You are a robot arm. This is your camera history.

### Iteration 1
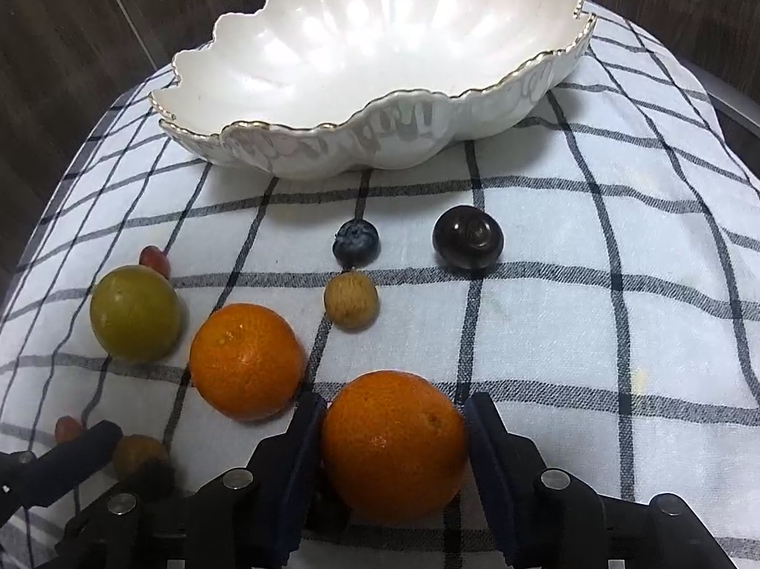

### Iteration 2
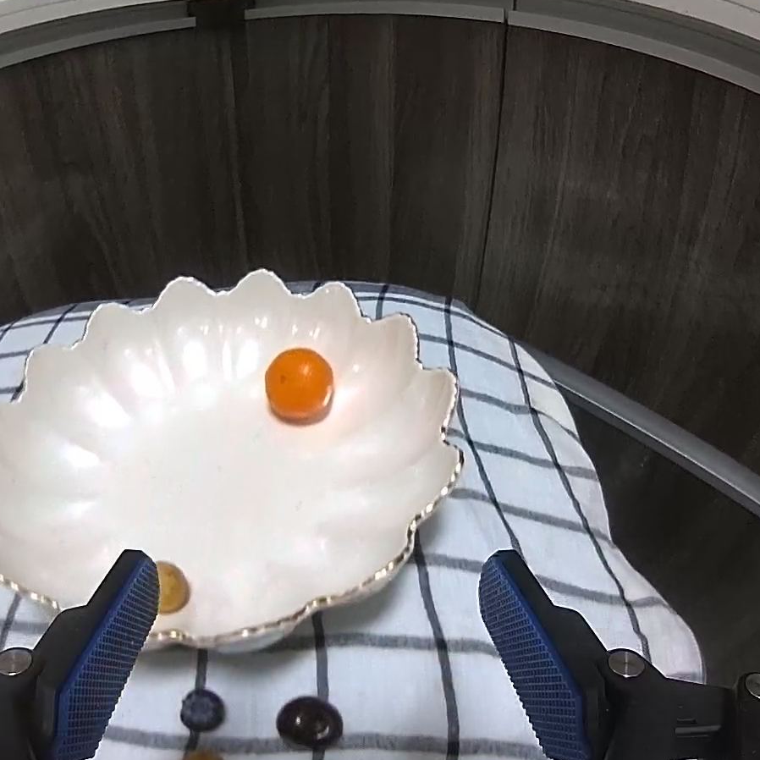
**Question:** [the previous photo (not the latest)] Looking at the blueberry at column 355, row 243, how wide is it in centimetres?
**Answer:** I'd estimate 2.2 centimeters.

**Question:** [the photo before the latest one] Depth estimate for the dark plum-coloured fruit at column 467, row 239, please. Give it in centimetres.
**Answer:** It's 15.5 centimeters away.

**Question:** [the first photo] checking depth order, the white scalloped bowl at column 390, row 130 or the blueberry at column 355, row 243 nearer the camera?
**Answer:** The white scalloped bowl is in front.

